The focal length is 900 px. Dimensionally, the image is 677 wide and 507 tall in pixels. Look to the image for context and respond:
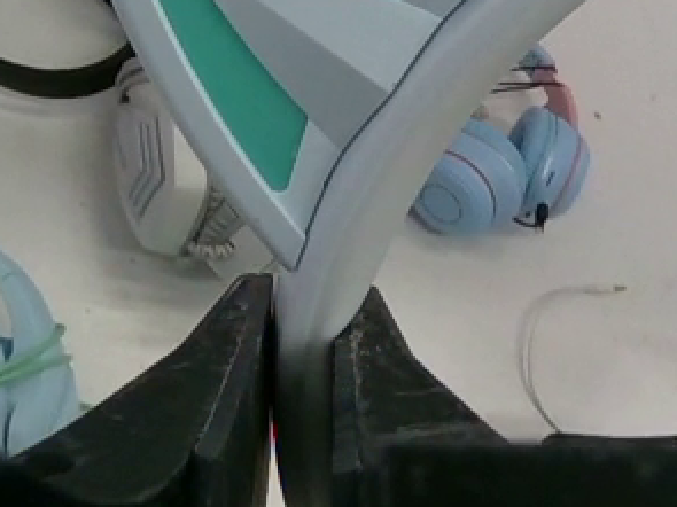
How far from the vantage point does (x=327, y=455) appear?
12.5cm

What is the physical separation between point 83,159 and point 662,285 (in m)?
0.460

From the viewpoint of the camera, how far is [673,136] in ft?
2.619

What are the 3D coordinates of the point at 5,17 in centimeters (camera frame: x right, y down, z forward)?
(-22.3, -15.8, 59.4)

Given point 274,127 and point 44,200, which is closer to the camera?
point 274,127

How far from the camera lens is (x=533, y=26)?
10.0 centimetres

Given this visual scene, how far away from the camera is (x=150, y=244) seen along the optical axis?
20.82 inches

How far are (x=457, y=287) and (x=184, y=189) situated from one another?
9.35 inches

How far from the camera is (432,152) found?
4.26 inches

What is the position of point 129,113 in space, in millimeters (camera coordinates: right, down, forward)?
(-126, -85, 539)

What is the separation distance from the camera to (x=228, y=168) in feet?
0.361

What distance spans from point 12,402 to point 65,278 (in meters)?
0.130

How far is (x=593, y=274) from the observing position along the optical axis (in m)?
0.709

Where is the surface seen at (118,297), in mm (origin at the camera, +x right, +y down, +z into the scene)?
(-136, 26, 562)

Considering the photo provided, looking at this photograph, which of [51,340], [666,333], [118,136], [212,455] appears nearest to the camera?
[212,455]

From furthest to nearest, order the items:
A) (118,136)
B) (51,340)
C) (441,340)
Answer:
(441,340), (118,136), (51,340)

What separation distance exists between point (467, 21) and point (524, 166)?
540 mm

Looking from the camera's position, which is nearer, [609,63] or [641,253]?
[641,253]

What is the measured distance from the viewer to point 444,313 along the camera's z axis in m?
0.646

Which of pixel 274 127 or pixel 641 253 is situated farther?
pixel 641 253

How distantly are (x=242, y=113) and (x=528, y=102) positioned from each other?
66.5cm

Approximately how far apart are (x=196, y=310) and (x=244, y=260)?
72 millimetres

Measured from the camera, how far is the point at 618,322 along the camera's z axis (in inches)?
27.60
